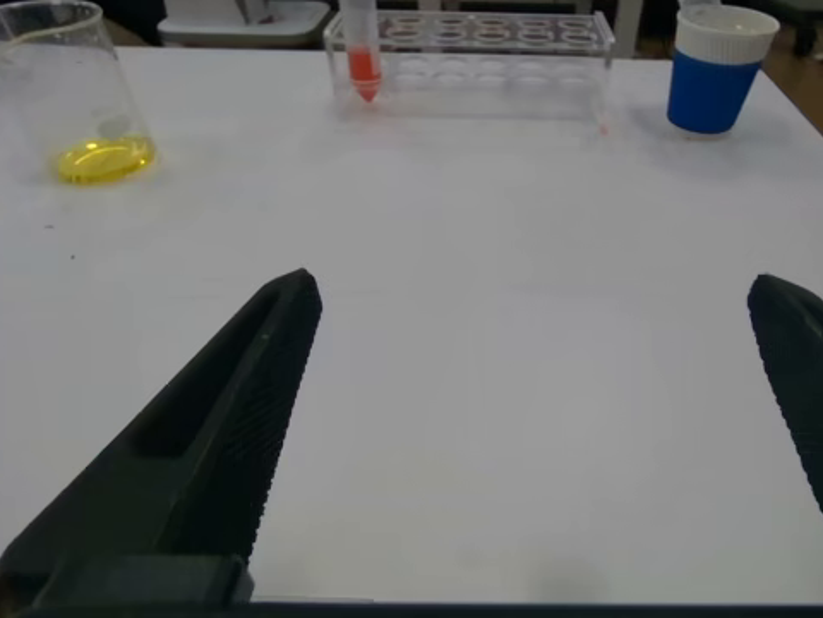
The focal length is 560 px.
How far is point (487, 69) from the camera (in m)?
0.477
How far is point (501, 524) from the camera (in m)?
0.234
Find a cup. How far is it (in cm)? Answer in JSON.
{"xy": [724, 33], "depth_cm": 41.5}
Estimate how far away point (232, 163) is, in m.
0.443
